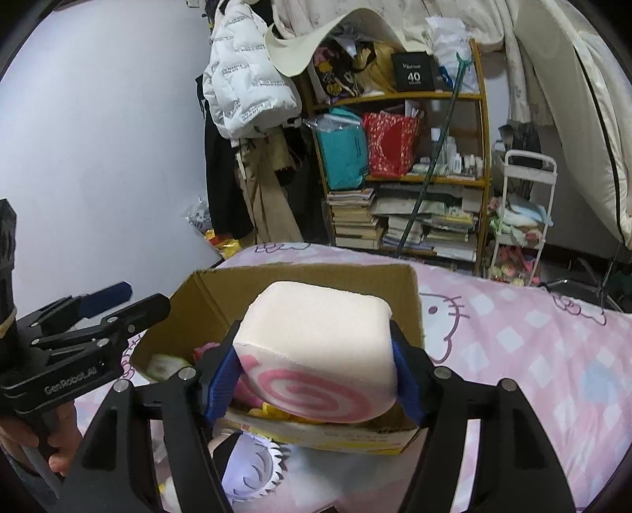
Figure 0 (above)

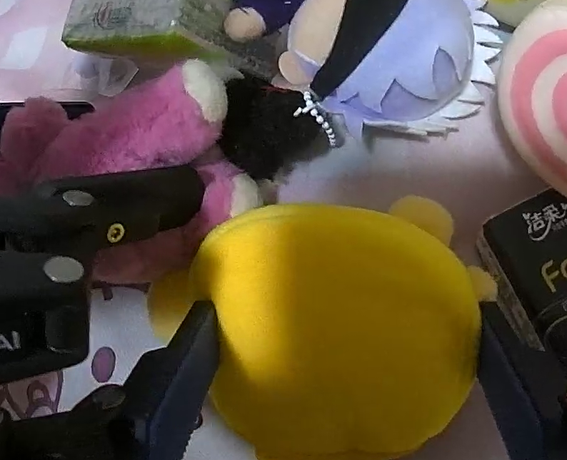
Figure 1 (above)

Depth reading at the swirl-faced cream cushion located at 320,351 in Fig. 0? roughly 3.5 inches
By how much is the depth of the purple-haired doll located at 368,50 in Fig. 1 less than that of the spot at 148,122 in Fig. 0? 27.1 inches
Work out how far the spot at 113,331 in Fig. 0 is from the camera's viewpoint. roughly 3.9 inches
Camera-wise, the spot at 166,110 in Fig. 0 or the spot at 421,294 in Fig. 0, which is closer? the spot at 421,294 in Fig. 0
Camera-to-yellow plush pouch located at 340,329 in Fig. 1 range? roughly 4.1 inches
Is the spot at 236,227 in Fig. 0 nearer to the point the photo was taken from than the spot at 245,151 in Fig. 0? no
